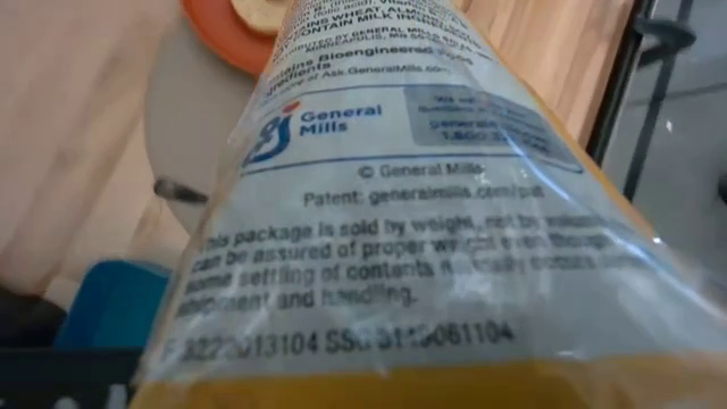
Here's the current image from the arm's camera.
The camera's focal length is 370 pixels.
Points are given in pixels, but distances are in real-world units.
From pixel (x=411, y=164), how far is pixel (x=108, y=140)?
16.1 in

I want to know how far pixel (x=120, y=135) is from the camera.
14.5 in

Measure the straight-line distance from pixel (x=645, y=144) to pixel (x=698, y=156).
13.0 in

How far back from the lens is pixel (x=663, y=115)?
67.6 in

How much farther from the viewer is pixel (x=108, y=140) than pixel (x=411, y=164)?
12.3 in

